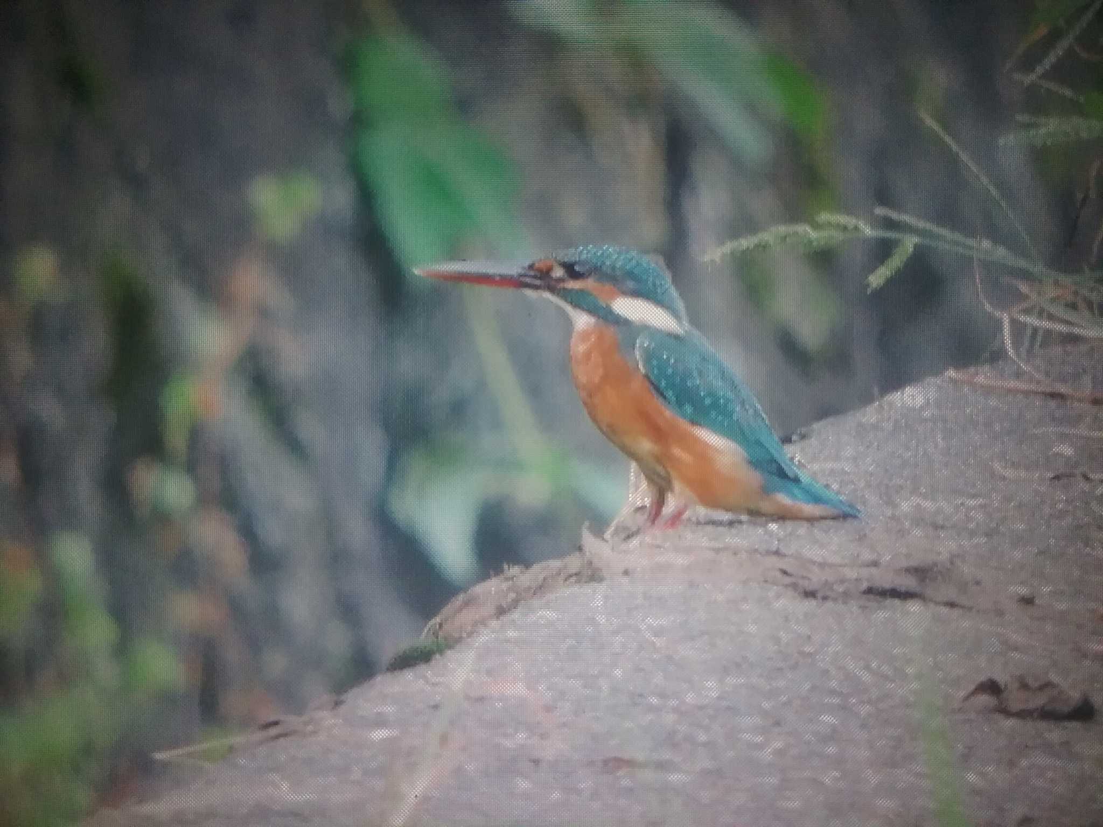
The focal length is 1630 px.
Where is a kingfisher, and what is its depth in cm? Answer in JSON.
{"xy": [661, 387], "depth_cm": 50.0}
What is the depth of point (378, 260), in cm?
50.3
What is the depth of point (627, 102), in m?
0.501
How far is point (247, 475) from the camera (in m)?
0.507
